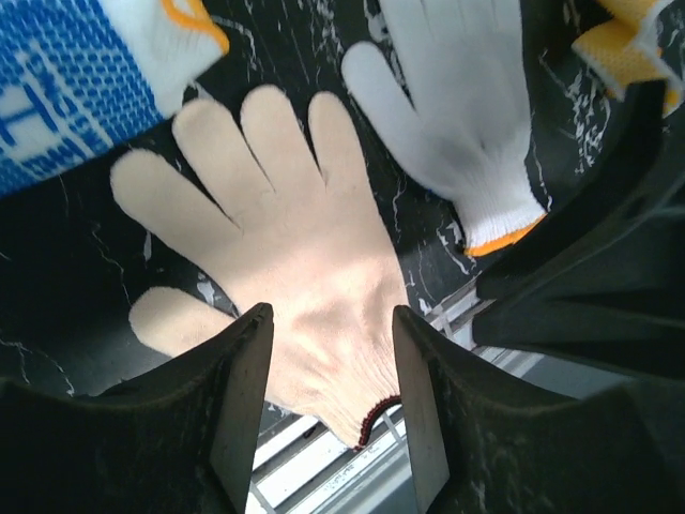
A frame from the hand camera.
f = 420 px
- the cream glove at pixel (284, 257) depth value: 233 mm
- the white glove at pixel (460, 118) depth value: 275 mm
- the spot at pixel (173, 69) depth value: 179 mm
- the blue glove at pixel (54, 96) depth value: 145 mm
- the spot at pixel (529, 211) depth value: 299 mm
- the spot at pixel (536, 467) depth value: 49 mm
